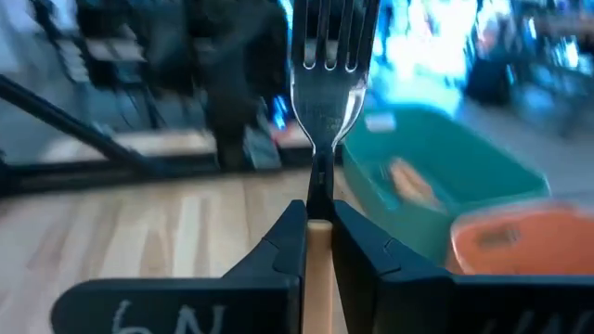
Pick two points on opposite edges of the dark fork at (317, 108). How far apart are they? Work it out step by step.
True size ≈ 2.2 cm
Endpoints: (293, 107), (360, 110)
Size in the image = sqrt((360 - 293)^2 + (110 - 107)^2) = 67 px
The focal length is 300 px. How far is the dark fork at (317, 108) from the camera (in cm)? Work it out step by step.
Depth = focal length * true size / size in the image = 300 * 2.2 / 67 = 9.9 cm
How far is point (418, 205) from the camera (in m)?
0.326
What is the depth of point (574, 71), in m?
2.576
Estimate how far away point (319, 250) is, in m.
0.094
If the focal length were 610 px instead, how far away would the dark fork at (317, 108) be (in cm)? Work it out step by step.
Depth = focal length * true size / size in the image = 610 * 2.2 / 67 = 20.0 cm
